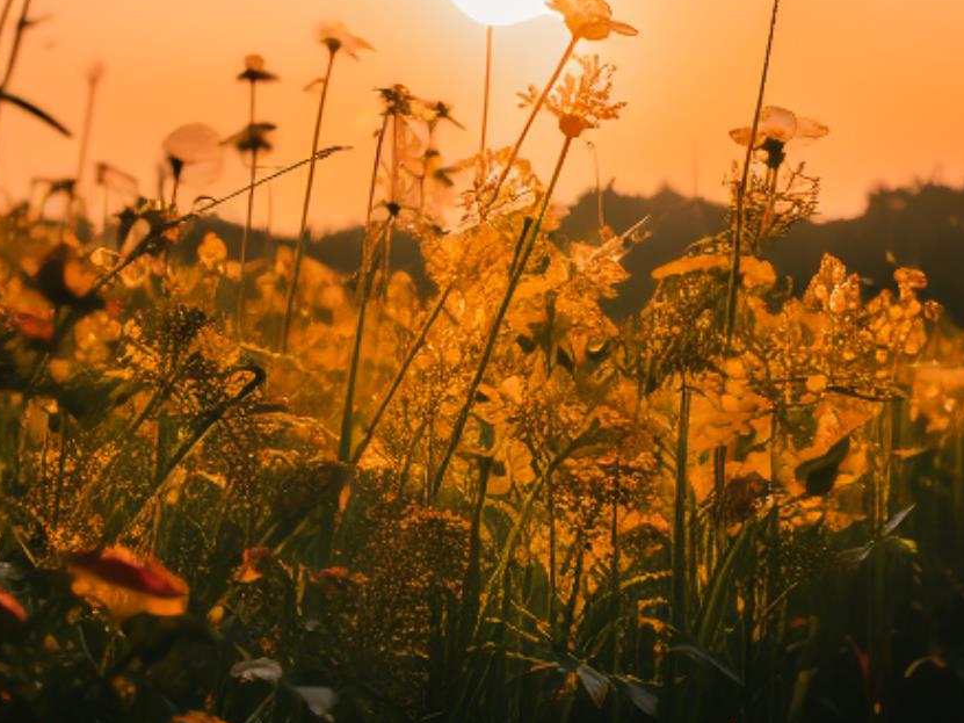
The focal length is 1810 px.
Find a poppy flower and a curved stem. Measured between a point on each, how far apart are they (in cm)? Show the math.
Poppy flower: pixel (127, 583), depth ≈ 76.1 cm
Curved stem: pixel (746, 161), depth ≈ 107.0 cm
Difference across the image ≈ 35.6 cm
Depth difference = 107.0 - 76.1 = 30.9 cm
Straight-line distance = sqrt(difference across the image^2 + depth difference^2) = sqrt(35.6^2 + 30.9^2) = 47.1 cm
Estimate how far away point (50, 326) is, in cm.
85.2
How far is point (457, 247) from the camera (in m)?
1.076
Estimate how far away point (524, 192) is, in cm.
111.0
